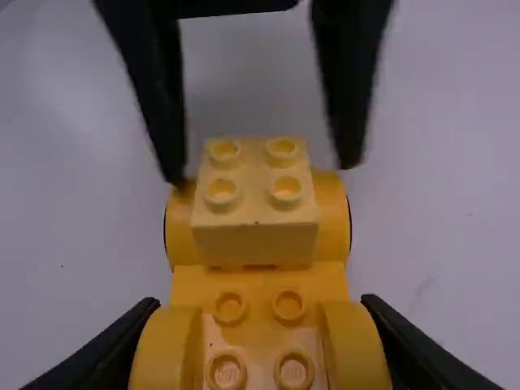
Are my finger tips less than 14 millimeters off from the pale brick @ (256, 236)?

Nope.

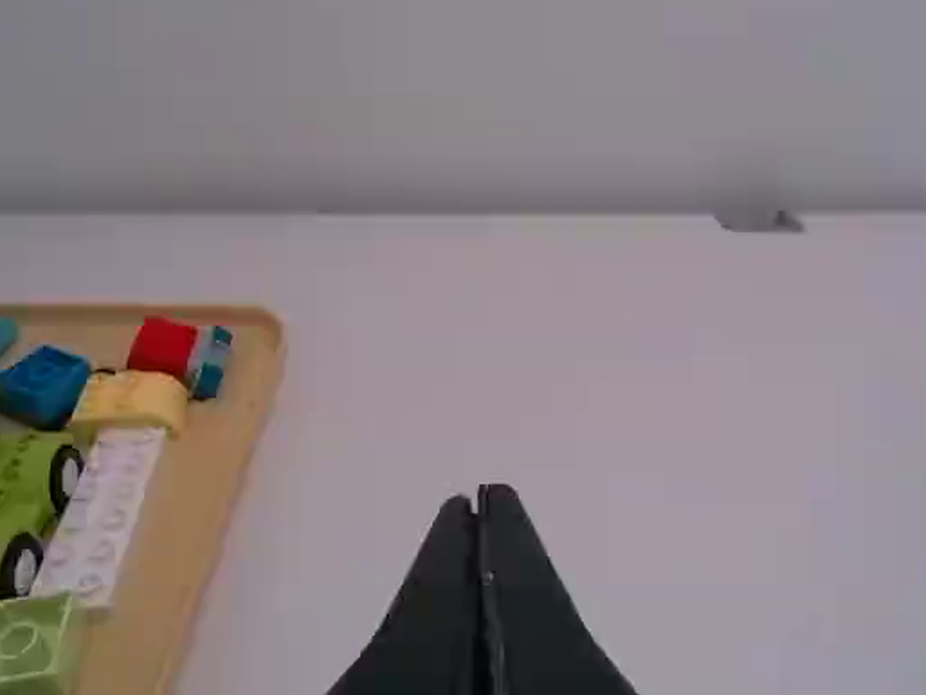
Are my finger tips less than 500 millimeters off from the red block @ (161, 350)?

Yep.

